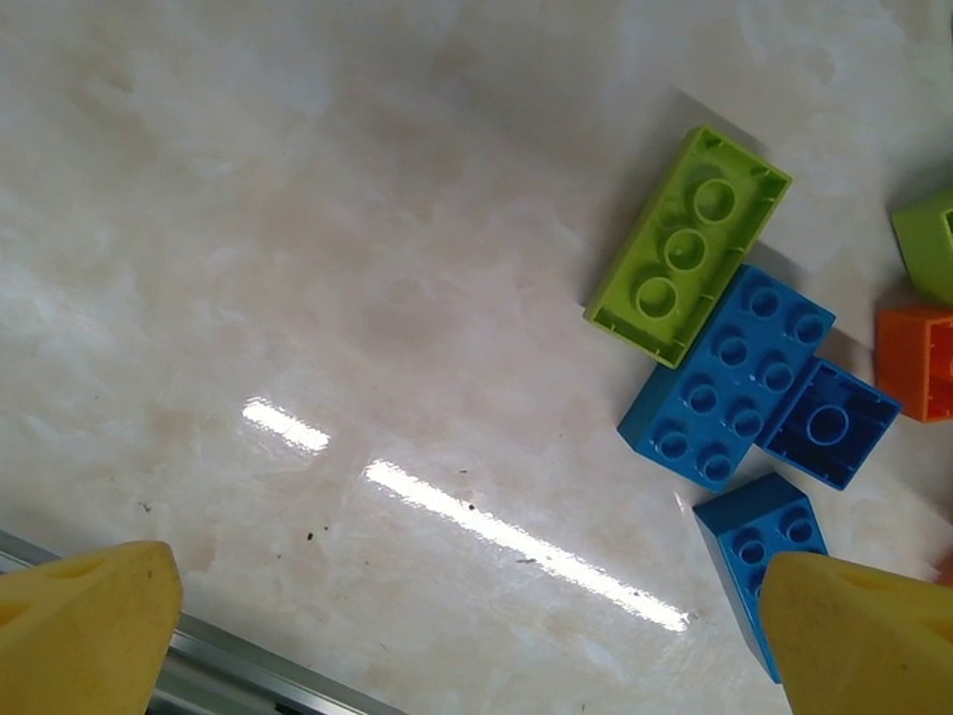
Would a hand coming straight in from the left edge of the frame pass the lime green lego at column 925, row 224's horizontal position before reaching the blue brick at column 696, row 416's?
No
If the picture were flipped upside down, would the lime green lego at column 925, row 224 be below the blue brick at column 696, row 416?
Yes
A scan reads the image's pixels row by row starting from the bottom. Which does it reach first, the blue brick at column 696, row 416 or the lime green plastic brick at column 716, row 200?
The blue brick
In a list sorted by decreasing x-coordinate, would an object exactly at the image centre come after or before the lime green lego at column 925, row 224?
After
